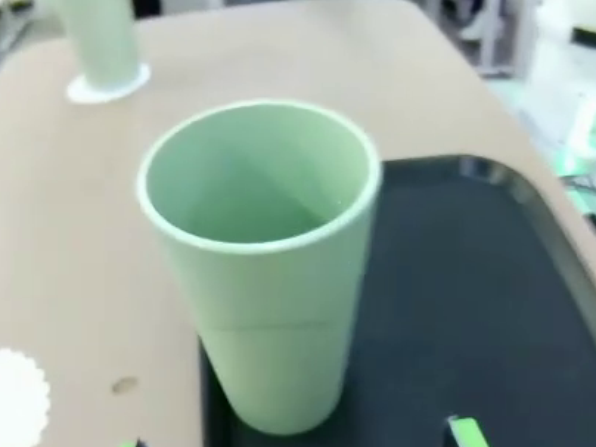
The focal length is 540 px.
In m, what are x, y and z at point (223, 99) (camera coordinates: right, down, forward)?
(-0.075, -0.127, 0.537)

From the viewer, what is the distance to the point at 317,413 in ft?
0.88

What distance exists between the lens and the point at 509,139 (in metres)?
0.47

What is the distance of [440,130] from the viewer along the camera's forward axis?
483 millimetres

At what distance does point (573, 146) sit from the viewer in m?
0.66

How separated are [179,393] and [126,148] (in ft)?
0.87

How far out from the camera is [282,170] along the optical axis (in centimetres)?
23.7

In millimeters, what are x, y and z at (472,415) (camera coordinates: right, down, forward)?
(100, 107, 281)

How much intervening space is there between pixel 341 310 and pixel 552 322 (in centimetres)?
19.4

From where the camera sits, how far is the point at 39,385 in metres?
0.30

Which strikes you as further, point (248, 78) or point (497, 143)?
point (248, 78)

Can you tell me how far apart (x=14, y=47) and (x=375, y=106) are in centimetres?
315.8

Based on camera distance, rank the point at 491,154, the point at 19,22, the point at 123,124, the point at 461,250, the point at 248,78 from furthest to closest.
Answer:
the point at 19,22, the point at 248,78, the point at 123,124, the point at 491,154, the point at 461,250

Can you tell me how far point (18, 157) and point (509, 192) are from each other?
1.510 ft

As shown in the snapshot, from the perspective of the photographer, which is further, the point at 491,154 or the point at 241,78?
the point at 241,78

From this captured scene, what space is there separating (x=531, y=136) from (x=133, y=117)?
0.53 metres

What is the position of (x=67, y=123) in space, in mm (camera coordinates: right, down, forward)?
(-242, -109, 528)

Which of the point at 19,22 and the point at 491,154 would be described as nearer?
the point at 491,154

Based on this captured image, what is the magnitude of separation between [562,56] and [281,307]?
0.61 m

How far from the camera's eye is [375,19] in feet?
2.22

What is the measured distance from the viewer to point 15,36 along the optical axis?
303.1 cm

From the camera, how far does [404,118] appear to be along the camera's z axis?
0.50 m

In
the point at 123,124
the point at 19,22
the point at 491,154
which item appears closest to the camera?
the point at 491,154
